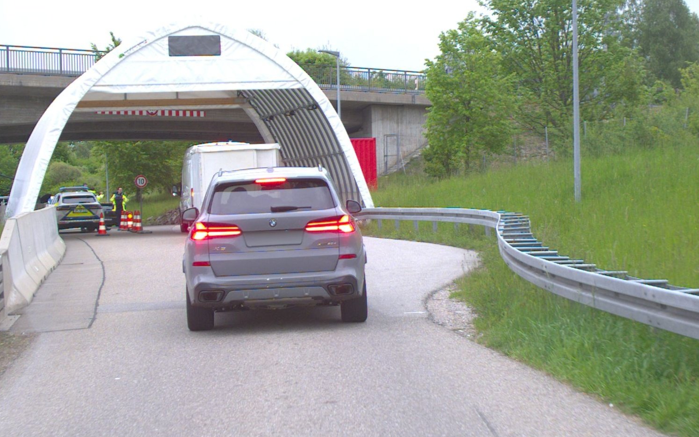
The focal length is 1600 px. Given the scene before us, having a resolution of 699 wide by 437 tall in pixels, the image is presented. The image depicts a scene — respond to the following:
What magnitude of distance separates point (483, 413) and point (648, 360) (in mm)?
1321

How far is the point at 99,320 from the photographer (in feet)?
65.7

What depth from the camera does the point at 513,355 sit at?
47.2 feet

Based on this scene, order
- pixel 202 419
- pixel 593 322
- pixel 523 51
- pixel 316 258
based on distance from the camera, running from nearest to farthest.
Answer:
pixel 202 419, pixel 593 322, pixel 316 258, pixel 523 51

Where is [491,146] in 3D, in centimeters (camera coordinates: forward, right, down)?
(5959, 529, -267)

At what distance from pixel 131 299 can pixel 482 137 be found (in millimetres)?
37672

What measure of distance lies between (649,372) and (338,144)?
138ft

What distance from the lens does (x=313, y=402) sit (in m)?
11.8

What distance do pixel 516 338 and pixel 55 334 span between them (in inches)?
232

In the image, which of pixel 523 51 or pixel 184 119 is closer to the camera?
pixel 523 51

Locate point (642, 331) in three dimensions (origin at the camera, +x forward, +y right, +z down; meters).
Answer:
(12.30, 2.25, 0.86)

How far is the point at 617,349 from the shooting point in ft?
40.2

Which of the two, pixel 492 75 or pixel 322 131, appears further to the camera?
pixel 492 75

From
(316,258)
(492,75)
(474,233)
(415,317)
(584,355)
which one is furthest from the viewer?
(492,75)

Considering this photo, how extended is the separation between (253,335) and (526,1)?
51938 millimetres

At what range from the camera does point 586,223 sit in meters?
32.1

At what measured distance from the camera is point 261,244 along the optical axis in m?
16.3

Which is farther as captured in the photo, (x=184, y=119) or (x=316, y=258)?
(x=184, y=119)

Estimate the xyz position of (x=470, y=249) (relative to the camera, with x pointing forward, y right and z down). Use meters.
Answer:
(31.92, 2.42, 0.62)

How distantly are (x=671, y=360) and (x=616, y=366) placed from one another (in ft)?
1.62

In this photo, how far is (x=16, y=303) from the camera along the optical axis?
67.9 ft

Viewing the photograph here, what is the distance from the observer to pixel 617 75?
2533 inches

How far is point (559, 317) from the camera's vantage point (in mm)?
15218
